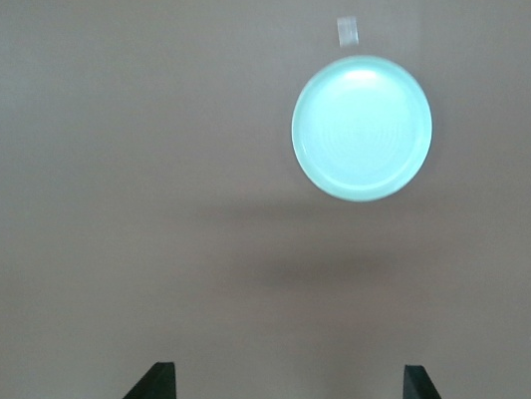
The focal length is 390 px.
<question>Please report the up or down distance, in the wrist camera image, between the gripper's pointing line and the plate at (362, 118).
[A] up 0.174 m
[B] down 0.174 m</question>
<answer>[A]</answer>
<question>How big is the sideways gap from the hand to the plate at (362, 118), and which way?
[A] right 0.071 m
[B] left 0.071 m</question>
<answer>[A]</answer>
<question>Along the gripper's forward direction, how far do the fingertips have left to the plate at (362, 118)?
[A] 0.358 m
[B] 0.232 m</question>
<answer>[A]</answer>
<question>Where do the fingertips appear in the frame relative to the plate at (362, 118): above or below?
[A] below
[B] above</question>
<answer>[A]</answer>
